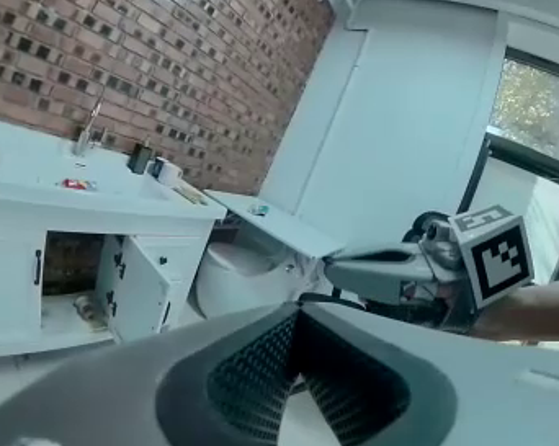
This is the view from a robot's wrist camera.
camera distance difference the spot at <362, 48> vs the open door at <139, 286>: 80.2 cm.
the spot at <355, 180> depth (from camera): 162.3 cm.
line length the open door at <139, 286> to the spot at <412, 257>: 81.5 cm.
the spot at <355, 180> to the spot at <362, 48> straight line: 108.0 cm.
the spot at <164, 75> distance from lens: 101.0 cm.
camera depth of the spot at <162, 355>: 7.3 cm.
the spot at <412, 257> depth (from camera): 23.7 cm.
depth to the spot at <491, 10>: 102.0 cm.
